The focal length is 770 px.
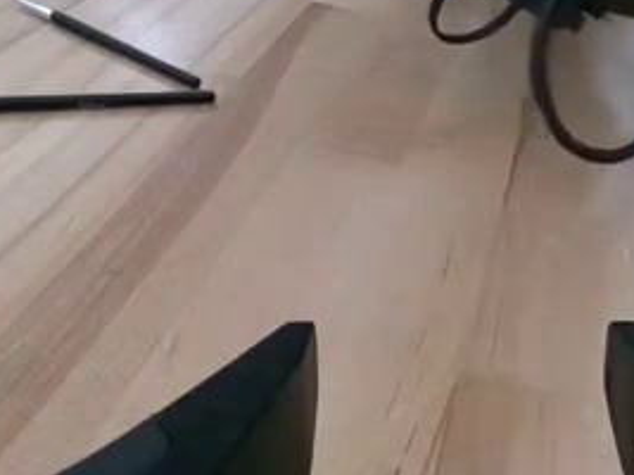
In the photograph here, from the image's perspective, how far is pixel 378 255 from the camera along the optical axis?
0.281 meters

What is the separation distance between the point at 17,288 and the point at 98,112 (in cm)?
11.2

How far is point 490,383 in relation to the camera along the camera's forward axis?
236 mm

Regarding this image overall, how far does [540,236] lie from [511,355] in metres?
0.066

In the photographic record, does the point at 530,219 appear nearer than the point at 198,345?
No

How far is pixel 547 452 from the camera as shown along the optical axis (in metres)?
0.216

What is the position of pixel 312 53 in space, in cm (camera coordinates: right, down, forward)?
(-0.2, -9.6, 40.4)

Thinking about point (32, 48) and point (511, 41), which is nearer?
point (32, 48)

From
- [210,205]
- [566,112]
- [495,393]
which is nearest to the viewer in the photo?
[495,393]

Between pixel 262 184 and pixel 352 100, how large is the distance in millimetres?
80

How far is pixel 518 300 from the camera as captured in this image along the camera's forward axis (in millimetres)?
265

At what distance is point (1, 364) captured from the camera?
23.7cm

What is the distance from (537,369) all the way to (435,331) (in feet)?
0.115

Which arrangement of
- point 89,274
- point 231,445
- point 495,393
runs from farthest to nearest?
1. point 89,274
2. point 495,393
3. point 231,445

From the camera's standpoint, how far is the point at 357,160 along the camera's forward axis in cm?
32.8

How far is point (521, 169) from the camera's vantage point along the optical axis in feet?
1.075

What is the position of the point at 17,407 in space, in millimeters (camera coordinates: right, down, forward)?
(-83, 47, 225)

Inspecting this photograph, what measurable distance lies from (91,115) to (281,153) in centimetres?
8.6

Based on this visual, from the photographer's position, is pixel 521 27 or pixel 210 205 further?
pixel 521 27

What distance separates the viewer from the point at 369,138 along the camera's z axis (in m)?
0.342

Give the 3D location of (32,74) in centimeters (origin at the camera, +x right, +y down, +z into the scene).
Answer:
(-13.1, -7.6, 37.0)

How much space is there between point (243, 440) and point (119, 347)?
17.9 centimetres

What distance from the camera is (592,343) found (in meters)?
0.251
